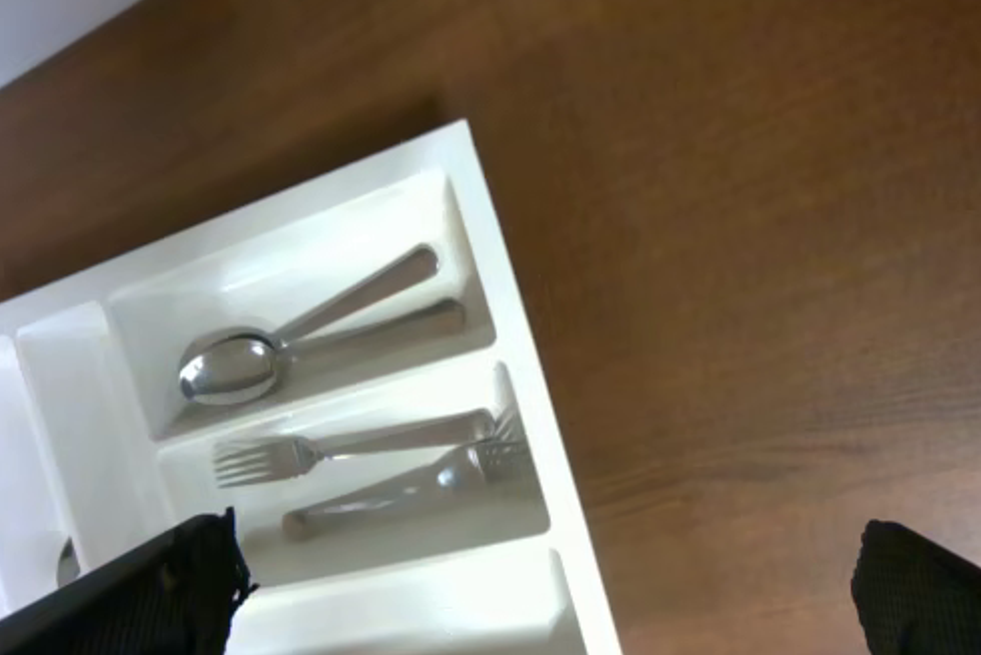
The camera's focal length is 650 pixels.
**Question:** How far must I push the gripper forward so the fingertips line up with the metal spoon located at 231,367? Don't use digits.
**Answer:** Twenty-nine centimetres

**Question:** What's the lateral misalignment of the metal spoon located at 231,367 relative to the jaws? Don't use digits.
**Answer:** Left: twenty centimetres

**Question:** lateral offset of the fork located at 261,461 from the gripper fingers? Don't use digits.
**Answer:** Left: nineteen centimetres

